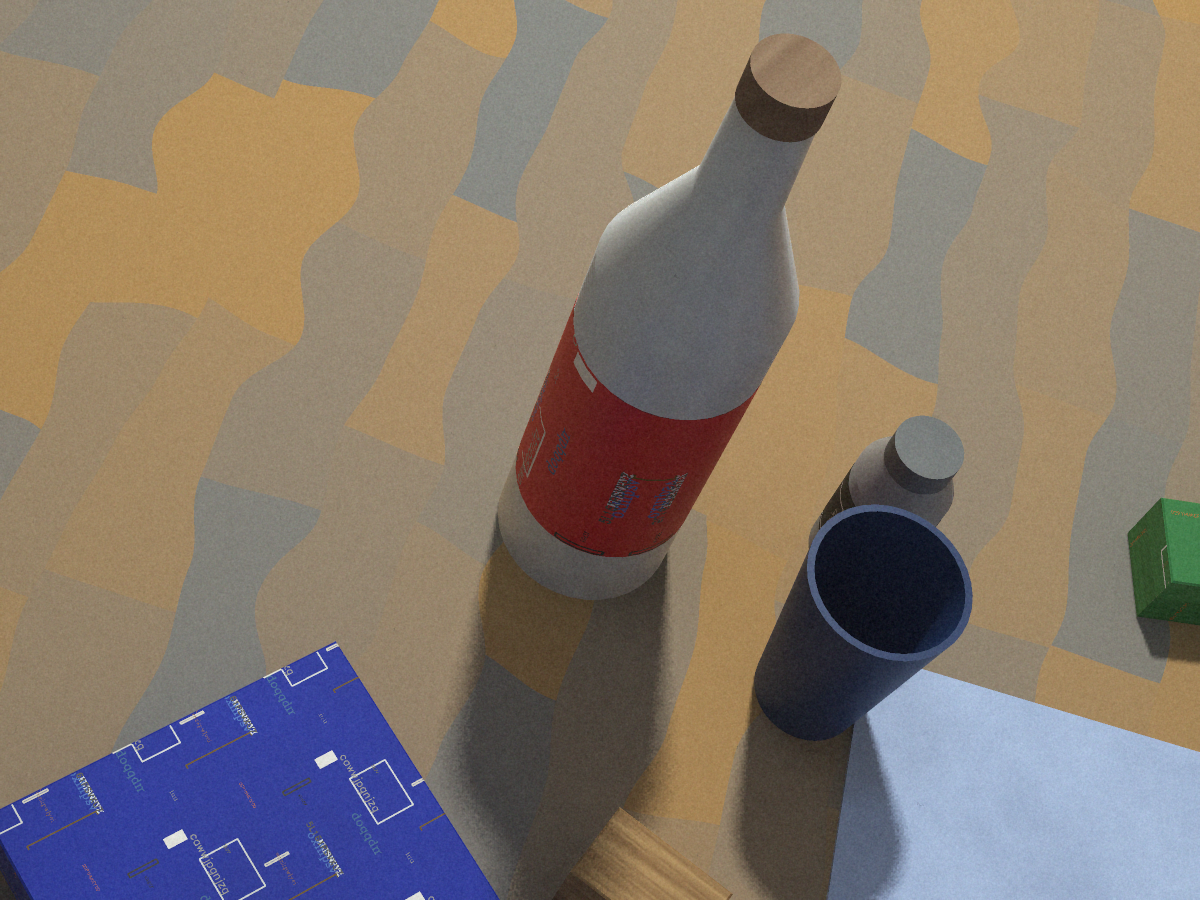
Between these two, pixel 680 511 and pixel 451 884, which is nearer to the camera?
pixel 451 884

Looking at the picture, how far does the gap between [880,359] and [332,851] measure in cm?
36.9

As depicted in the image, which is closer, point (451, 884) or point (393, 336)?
point (451, 884)

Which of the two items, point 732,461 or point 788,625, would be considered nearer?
point 788,625

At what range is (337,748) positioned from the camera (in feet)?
2.619

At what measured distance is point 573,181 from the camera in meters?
1.003

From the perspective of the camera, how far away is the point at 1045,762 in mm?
900

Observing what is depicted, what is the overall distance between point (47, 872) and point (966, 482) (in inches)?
17.59

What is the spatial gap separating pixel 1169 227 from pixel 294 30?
45.2 centimetres

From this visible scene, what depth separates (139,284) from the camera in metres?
0.919

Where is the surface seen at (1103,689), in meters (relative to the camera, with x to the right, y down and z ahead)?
(0.222, 0.106, 0.928)

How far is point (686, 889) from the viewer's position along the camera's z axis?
789 millimetres

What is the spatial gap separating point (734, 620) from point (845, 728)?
68mm

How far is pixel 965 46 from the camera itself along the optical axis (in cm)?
110.9

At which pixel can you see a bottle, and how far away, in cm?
(668, 342), 73.1 cm

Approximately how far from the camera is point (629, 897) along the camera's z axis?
2.567ft

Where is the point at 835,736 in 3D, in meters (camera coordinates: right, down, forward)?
(0.099, 0.121, 0.886)

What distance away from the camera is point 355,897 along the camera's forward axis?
2.529 feet
